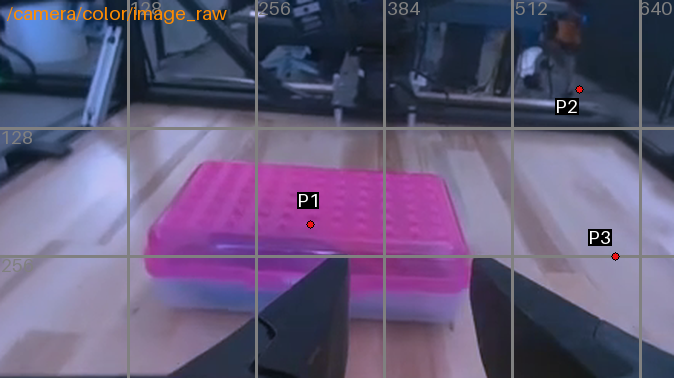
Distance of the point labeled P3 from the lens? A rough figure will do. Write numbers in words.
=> forty-two centimetres
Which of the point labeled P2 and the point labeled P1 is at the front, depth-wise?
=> the point labeled P1
